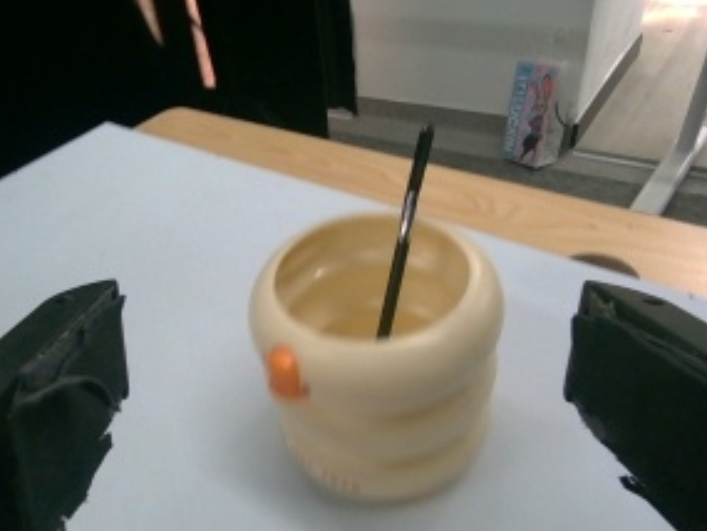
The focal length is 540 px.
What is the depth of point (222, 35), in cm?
146.5
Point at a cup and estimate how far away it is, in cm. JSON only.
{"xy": [380, 400], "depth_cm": 19.1}
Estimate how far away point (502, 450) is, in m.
0.254
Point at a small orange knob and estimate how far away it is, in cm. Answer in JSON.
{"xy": [286, 380], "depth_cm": 19.6}
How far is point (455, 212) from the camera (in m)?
0.428
